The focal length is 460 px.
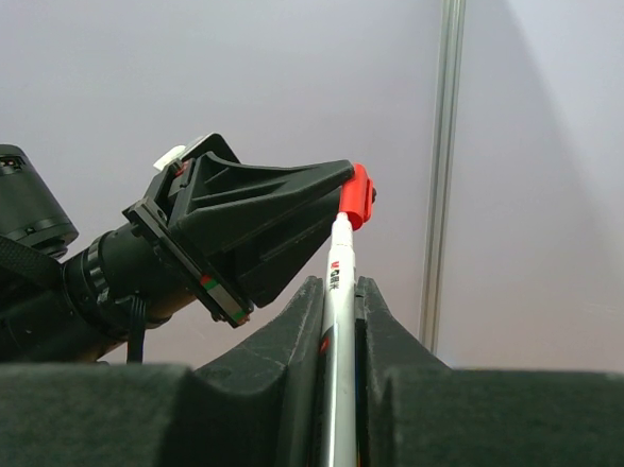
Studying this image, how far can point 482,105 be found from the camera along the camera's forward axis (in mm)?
814

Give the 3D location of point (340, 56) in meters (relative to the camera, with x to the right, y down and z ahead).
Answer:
(0.049, -0.292, 0.749)

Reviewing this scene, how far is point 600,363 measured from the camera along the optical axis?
682 mm

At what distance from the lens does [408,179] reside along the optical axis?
0.88 meters

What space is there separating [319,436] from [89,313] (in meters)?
0.20

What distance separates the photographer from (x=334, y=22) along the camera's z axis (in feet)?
2.40

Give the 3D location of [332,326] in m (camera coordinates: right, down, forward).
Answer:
(0.005, 0.023, 0.114)

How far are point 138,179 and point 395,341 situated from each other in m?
0.61

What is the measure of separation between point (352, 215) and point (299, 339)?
10.1cm

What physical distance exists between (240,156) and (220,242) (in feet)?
1.67

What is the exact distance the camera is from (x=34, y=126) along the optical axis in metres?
0.60

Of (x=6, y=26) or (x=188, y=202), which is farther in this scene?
(x=6, y=26)

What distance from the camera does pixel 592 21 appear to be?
63.2 centimetres

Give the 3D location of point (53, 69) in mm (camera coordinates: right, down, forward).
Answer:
(-310, -199, 583)

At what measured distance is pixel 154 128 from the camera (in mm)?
639

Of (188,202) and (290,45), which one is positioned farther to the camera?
(290,45)

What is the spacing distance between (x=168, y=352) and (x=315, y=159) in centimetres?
37.8

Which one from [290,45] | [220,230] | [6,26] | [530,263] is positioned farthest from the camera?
[530,263]

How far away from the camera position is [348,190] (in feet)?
0.67

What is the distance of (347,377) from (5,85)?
0.63m

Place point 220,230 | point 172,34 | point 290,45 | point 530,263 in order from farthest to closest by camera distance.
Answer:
point 530,263 → point 290,45 → point 172,34 → point 220,230

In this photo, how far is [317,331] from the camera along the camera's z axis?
0.361 ft

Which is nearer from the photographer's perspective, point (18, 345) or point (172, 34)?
point (18, 345)
